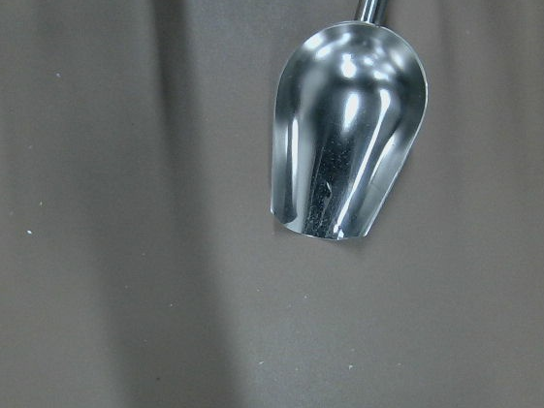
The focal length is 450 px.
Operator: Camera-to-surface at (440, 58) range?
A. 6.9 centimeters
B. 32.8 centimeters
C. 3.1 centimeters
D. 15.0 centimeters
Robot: B
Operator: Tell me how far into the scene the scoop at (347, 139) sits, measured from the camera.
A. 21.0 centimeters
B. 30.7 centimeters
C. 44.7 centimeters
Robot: B
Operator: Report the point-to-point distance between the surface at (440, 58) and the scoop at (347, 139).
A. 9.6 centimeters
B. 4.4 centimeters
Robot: A
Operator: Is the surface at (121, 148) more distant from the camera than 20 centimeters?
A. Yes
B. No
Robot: A
